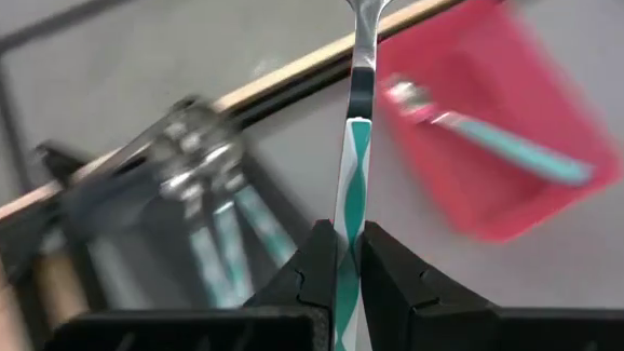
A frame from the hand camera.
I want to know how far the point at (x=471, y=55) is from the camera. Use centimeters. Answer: 34.6cm
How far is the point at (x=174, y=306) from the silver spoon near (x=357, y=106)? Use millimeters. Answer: 283mm
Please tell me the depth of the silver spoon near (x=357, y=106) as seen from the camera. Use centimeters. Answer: 10.1cm
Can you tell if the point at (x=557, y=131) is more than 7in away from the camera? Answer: yep
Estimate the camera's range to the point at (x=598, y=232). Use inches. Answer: 12.4in
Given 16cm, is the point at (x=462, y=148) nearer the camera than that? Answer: nope
